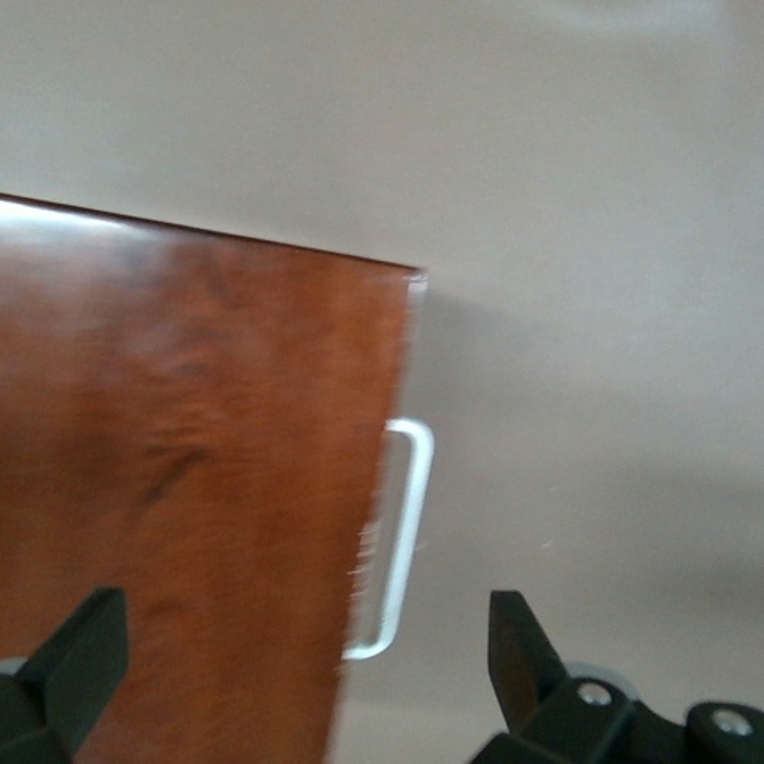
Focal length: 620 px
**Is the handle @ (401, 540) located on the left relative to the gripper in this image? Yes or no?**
No.

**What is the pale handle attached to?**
The handle is on the right side of the reddish-brown wooden piece.

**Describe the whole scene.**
A glossy reddish-brown wooden box or cabinet with a pale, curved handle on its right side fills the left part of the view. Behind it is a plain greyish-beige surface with soft shadows. Two black gripper fingers reach in from the bottom corners, and the picture is a little blurry.

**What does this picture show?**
It shows a reddish-brown wooden piece with a pale handle against a plain greyish surface, with a black gripper's fingers at the bottom of the view.

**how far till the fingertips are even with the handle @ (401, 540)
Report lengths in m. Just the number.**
0.398

